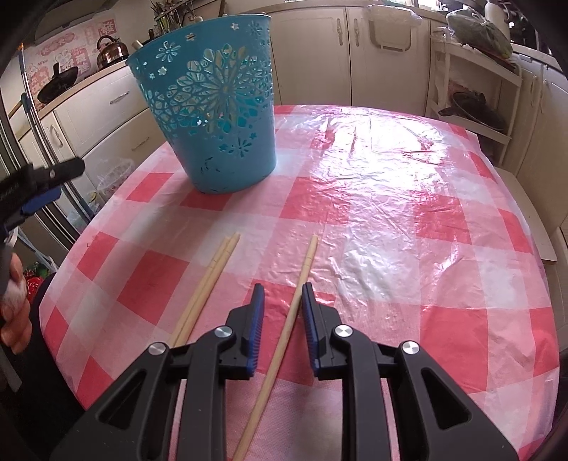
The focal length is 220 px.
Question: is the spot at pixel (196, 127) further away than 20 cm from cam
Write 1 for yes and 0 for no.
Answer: 0

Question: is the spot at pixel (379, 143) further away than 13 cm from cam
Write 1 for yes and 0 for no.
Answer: 1

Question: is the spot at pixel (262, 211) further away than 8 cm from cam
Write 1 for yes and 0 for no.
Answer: 1

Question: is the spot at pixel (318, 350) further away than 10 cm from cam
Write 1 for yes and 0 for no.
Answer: 0

